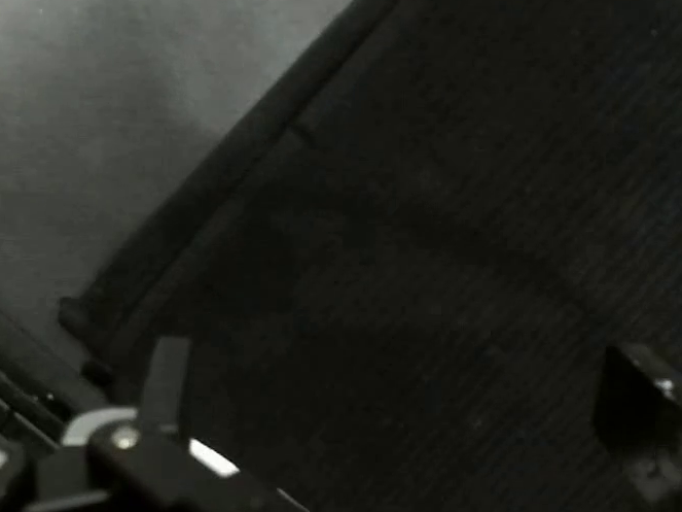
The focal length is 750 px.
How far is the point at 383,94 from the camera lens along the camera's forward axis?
29.3 centimetres

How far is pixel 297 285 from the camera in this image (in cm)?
30.3

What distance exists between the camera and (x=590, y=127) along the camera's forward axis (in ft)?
1.016

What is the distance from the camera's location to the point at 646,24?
1.006 feet

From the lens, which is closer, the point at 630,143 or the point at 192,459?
the point at 192,459

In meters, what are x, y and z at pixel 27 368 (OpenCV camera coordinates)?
(-0.124, 0.044, 0.287)

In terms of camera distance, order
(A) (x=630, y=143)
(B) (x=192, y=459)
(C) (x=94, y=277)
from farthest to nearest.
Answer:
(A) (x=630, y=143) > (C) (x=94, y=277) > (B) (x=192, y=459)

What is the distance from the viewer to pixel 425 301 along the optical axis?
1.028ft

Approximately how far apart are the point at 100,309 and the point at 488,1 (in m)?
0.189

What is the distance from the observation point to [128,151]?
0.284 m

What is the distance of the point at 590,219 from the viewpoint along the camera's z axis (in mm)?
317

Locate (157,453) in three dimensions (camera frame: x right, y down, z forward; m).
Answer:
(-0.027, 0.029, 0.108)

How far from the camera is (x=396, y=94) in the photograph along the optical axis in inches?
11.57

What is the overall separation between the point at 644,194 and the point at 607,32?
65 mm

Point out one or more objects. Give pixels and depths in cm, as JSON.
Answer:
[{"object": "black cloth", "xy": [487, 229], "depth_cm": 31.1}]

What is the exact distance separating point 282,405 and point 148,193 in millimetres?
102

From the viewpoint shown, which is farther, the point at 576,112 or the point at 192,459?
the point at 576,112

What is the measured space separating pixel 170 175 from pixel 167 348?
6.15 inches
